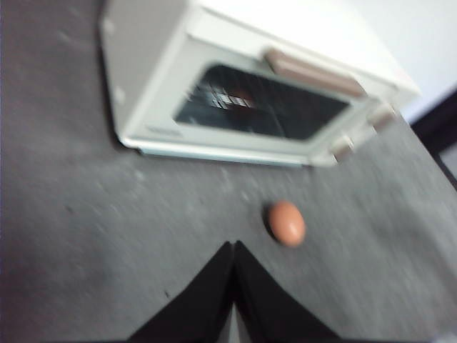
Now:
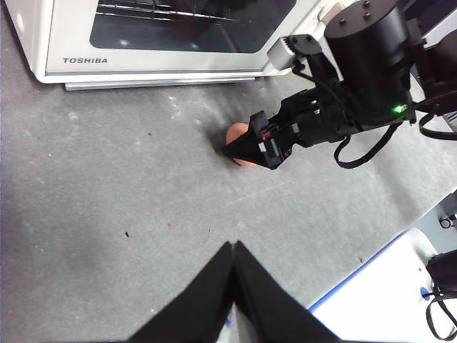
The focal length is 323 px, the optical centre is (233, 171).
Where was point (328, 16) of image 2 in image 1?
[376, 118]
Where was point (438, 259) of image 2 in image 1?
out of view
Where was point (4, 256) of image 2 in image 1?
[58, 297]
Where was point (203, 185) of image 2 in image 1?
hidden
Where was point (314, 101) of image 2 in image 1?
moved
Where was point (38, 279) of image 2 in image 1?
[83, 325]
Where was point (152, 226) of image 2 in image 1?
hidden
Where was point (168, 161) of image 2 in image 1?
[214, 229]
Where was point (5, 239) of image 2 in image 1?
[62, 280]
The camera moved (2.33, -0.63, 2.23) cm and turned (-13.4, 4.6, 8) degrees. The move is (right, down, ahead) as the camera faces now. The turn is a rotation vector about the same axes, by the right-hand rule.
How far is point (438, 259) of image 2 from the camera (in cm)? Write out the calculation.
Match in image 1: out of view, so can't triangulate
Depth by eye ≈ 52.8 cm
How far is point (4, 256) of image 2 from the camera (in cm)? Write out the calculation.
Match in image 1: (58, 297)
Lens distortion: small
Without the rotation = (58, 297) rotated by (13.4, -4.6, -8) degrees = (51, 243)
Parallax in x = 51 − 4 = 47 px
Pixels from centre = 51 − 233 = -182 px
Depth = (focal length × move right − pixels from centre × move ahead) ÷ parallax = (323 × 2.33 − (-182) × 2.23) ÷ 47 = (752.59 − (-405.86)) ÷ 47 = 1158.45 ÷ 47 = 24.6 cm
